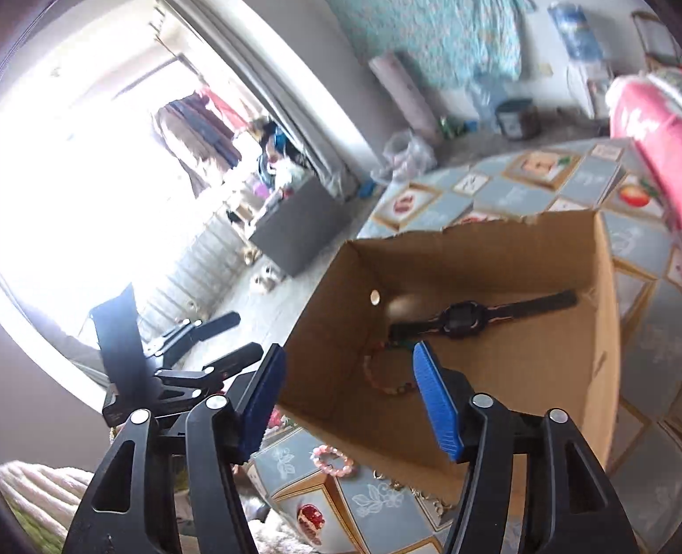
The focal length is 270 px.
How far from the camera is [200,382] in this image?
0.163 m

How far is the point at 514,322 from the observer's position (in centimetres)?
23.5

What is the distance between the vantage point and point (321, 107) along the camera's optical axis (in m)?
1.526

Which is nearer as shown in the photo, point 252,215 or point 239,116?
point 252,215

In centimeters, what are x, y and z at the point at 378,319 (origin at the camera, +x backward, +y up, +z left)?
(-35.2, -5.6, -4.9)

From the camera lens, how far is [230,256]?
249.6 cm

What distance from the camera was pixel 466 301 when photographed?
28.0 cm

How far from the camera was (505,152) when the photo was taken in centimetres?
118.5

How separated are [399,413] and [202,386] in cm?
19.6

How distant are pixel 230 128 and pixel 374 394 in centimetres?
238.4

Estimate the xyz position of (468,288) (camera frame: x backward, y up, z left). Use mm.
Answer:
(-293, -13, -149)

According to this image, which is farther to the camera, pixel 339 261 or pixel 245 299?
pixel 245 299

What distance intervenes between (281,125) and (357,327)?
5.776 feet

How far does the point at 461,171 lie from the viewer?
0.473m

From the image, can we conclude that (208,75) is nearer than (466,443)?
No

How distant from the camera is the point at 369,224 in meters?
0.556

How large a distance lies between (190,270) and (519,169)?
8.336 ft

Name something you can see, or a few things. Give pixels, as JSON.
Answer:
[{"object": "pink bead bracelet", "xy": [334, 461]}]
